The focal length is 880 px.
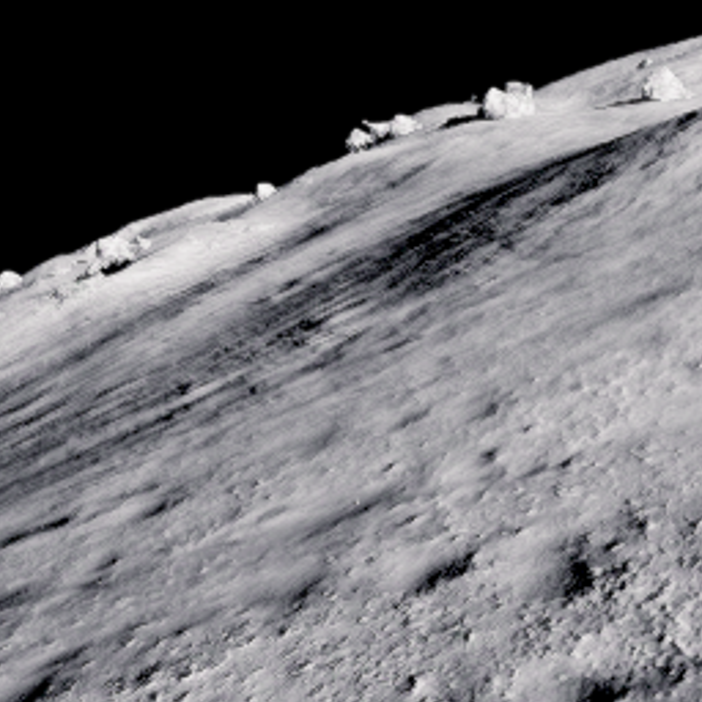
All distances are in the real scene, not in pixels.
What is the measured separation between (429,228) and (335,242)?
811cm

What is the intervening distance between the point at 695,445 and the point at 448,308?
8351mm

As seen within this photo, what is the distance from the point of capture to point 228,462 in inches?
450

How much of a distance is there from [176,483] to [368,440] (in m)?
2.67

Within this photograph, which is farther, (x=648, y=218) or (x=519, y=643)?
(x=648, y=218)

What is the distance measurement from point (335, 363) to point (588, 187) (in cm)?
986

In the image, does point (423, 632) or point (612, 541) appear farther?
point (612, 541)

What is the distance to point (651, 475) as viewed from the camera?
7.55 metres

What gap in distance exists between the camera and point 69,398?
2371 cm

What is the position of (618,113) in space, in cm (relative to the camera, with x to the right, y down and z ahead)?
(1627, -1461, 5626)

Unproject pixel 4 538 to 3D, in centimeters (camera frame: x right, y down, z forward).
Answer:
(-459, 249, 1116)

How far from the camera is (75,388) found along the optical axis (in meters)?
25.5

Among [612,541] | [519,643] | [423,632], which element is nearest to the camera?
[519,643]

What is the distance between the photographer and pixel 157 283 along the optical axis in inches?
1678

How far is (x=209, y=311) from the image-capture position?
29.7 m

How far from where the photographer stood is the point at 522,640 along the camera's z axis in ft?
18.4

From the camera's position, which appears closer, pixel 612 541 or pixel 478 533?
pixel 612 541

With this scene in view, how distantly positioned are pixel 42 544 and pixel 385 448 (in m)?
4.38

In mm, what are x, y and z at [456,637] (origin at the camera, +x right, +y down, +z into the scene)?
(672, 1897, 5845)

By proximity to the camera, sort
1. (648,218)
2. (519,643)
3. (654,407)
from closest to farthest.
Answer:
(519,643), (654,407), (648,218)

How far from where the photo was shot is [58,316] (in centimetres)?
4092

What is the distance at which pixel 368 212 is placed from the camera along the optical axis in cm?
4262

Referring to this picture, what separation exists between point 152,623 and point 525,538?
10.3ft
